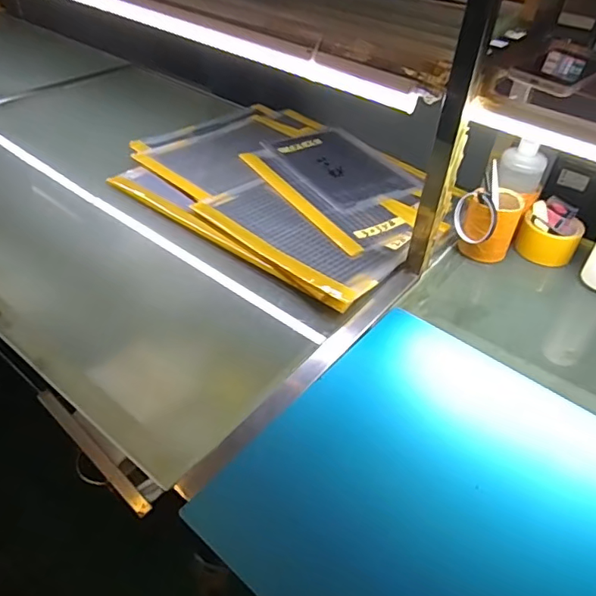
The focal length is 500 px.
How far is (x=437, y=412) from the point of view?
0.995 metres

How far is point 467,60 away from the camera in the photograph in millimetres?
585

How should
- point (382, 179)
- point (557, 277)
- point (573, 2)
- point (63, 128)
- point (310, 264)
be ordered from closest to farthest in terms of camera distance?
point (310, 264), point (557, 277), point (382, 179), point (63, 128), point (573, 2)

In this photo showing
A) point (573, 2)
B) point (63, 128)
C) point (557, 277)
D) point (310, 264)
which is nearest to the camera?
point (310, 264)

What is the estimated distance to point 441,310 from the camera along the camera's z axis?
0.763 m

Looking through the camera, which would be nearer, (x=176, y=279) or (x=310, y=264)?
(x=310, y=264)

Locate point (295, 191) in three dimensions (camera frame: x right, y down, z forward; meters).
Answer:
(-0.004, -0.203, 0.954)

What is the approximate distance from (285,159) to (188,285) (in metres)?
0.358

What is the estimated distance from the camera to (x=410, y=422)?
0.996 metres

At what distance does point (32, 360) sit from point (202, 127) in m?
0.731

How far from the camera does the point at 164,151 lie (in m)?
1.058

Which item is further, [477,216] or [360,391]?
[360,391]

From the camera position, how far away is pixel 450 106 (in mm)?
626

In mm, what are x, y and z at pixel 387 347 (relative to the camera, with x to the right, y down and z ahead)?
(189, 105, 1064)

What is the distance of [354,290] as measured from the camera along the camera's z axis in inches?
28.97

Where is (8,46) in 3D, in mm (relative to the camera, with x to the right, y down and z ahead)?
(-1085, -944, 1886)

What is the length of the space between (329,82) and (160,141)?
52.2 cm

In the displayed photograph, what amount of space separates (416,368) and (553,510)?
35.8cm

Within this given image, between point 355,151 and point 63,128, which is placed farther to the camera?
point 63,128

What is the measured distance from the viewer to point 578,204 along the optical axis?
80.3 cm

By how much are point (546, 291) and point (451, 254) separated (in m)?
0.192

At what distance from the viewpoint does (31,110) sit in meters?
1.354

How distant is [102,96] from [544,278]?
1230 mm
